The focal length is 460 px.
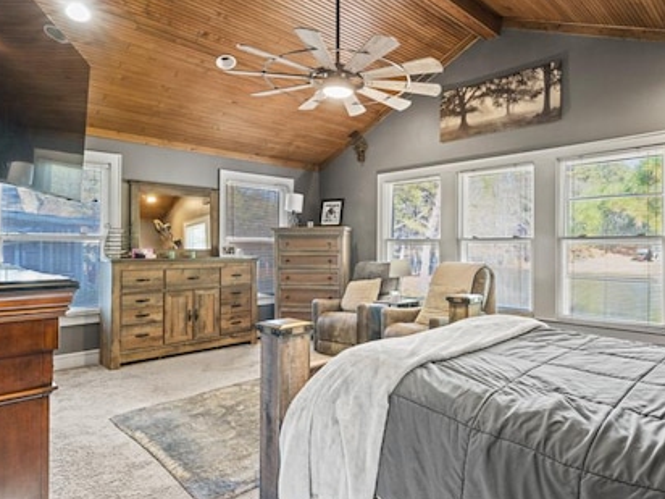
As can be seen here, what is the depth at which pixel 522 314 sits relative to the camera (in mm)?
4380

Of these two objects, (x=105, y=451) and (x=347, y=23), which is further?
(x=347, y=23)

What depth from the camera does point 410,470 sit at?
1539mm

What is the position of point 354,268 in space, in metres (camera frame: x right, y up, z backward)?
(0.31, -0.25, -5.77)

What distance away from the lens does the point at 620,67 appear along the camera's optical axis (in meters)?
3.66

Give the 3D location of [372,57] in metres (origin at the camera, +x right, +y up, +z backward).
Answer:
(0.25, 1.15, -2.77)

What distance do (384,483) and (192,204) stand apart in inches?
181

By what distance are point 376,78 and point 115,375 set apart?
355 cm

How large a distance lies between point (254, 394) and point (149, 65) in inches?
120

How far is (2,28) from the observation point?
1619 millimetres

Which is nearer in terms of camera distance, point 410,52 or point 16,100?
point 16,100

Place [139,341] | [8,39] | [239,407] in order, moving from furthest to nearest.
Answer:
[139,341], [239,407], [8,39]

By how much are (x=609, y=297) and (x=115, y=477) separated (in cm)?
387

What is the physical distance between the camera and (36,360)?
1.28 m

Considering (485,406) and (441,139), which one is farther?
(441,139)

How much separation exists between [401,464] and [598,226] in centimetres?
330

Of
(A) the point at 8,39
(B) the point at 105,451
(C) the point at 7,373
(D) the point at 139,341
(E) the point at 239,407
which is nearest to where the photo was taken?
(C) the point at 7,373

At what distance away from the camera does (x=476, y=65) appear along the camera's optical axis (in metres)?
4.76

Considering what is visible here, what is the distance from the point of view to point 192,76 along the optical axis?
4.62 meters

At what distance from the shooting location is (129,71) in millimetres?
4411

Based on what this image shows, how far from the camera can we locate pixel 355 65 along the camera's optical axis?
9.52 ft

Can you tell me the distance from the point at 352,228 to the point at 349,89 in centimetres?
324

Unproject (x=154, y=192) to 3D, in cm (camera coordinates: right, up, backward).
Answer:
(-192, 62, -538)
